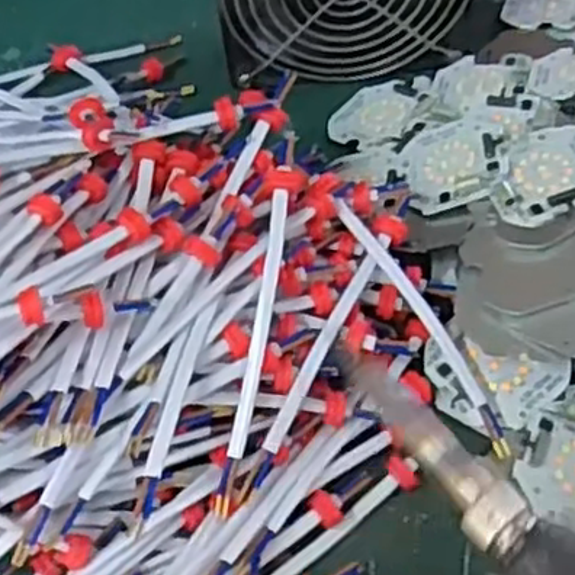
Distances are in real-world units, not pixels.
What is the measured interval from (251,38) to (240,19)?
1.3cm

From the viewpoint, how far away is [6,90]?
1.513ft

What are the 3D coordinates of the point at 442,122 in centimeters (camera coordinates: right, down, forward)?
(6.9, -7.3, 40.9)

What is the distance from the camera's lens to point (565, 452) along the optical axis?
34.0 cm

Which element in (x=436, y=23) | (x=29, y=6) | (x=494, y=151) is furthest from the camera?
(x=29, y=6)

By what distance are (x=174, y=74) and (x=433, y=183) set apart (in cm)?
16.1

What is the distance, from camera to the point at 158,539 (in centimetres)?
32.3

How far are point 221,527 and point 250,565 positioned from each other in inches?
0.62

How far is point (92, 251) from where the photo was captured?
31.7cm

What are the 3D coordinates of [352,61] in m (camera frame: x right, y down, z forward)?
(0.031, -0.110, 0.447)

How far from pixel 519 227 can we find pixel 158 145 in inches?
5.69

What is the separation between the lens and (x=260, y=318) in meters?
0.326

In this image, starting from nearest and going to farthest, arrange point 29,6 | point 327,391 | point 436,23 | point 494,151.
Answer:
point 327,391 → point 494,151 → point 436,23 → point 29,6

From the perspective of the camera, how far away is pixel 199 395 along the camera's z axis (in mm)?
323

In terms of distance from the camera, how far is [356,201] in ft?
1.187

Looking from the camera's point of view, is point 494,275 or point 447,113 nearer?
point 494,275

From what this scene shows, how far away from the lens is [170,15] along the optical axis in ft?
1.638

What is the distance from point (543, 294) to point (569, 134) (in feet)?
0.250

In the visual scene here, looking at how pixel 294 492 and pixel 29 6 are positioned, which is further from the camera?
pixel 29 6

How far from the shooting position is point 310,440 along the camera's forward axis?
337 millimetres

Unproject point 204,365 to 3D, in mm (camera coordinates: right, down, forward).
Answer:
(-30, 27, 325)

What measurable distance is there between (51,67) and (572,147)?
260mm

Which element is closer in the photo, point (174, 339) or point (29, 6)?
point (174, 339)
